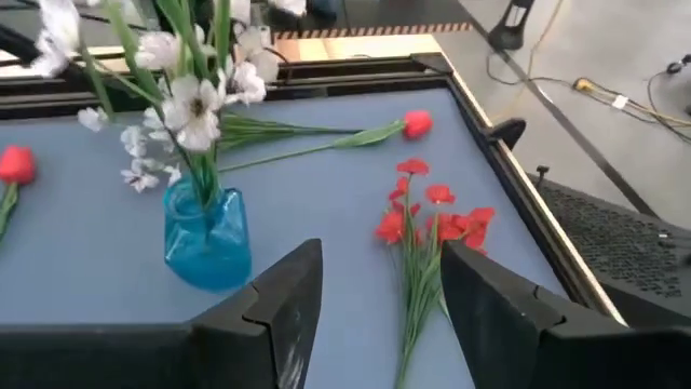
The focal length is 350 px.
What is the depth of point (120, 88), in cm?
47.7
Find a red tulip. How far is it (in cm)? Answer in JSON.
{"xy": [416, 124], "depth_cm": 50.0}
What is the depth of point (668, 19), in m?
2.889
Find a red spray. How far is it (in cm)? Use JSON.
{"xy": [432, 222], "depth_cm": 40.7}
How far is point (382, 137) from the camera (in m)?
0.499
